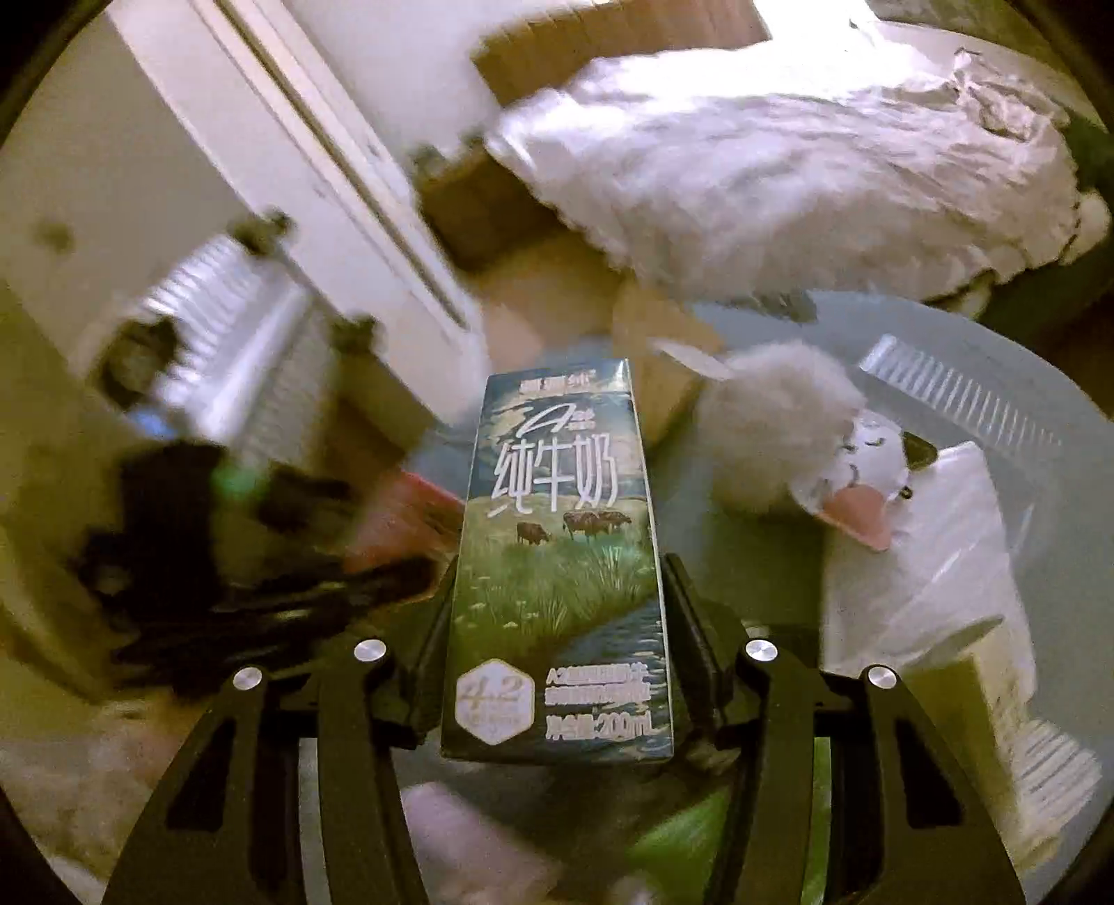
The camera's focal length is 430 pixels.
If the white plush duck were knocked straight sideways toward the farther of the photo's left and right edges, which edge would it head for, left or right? left
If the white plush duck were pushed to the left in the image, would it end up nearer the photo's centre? yes
